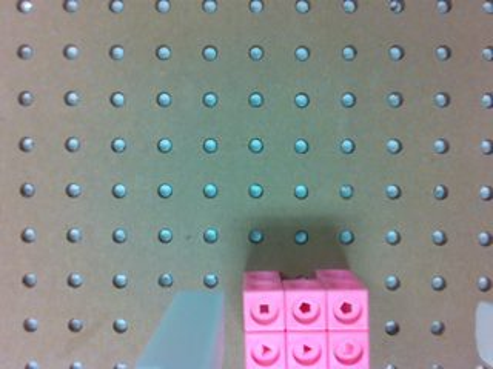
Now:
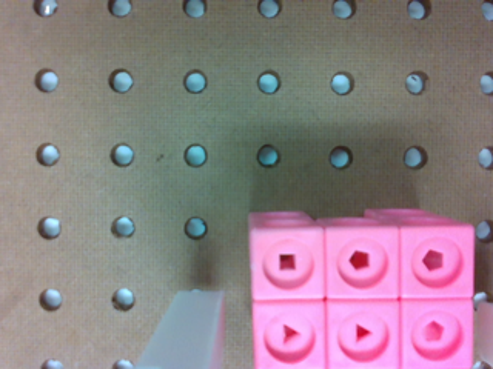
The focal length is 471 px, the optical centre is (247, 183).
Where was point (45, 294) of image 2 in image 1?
[116, 322]
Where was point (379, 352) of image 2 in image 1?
[316, 360]
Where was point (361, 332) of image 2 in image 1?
[306, 349]
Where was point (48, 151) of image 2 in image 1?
[119, 233]
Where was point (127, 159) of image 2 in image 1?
[167, 237]
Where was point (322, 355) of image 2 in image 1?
[284, 362]
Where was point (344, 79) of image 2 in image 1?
[302, 188]
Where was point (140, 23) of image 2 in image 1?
[177, 156]
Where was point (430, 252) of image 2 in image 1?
[344, 303]
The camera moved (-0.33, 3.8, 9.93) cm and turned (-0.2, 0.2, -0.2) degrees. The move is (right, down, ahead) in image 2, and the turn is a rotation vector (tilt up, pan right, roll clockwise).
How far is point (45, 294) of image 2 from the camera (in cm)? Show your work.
Same point in image 1: (116, 322)
Lens distortion: small
Corrected for the turn = (116, 322) rotated by (0.2, -0.2, 0.2) degrees = (114, 320)
Disparity in x = 114 - 45 = 69 px
Pixels from centre = 114 - 247 = -133 px
Depth = (focal length × move right - pixels from centre × move ahead) / disparity = (471 × (-0.33) - (-133) × 9.93) / 69 = (-155.43 - (-1320.69)) / 69 = 1165.26 / 69 = 16.9 cm
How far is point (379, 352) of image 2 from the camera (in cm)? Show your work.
Same point in image 1: (316, 360)
Lens distortion: small
Corrected for the turn = (316, 360) rotated by (0.2, -0.2, 0.2) degrees = (314, 358)
Disparity in x = 314 - 379 = -65 px
Pixels from centre = 314 - 247 = 67 px
Depth = (focal length × move right - pixels from centre × move ahead) / disparity = (471 × (-0.33) - 67 × 9.93) / (-65) = (-155.43 - 665.31) / (-65) = -820.74 / (-65) = 12.6 cm
